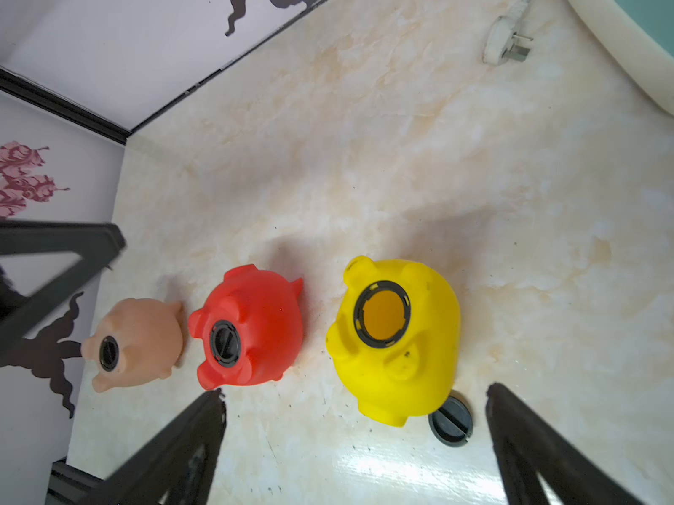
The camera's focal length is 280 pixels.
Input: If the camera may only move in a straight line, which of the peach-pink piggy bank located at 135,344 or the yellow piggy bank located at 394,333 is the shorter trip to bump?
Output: the yellow piggy bank
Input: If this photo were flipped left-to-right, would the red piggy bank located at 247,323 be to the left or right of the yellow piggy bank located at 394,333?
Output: right
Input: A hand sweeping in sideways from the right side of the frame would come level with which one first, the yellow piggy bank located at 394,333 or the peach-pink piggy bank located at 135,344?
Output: the yellow piggy bank
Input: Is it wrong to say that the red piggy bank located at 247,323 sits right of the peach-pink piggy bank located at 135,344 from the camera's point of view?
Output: no
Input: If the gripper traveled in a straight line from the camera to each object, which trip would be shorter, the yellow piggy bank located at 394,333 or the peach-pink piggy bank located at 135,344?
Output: the yellow piggy bank
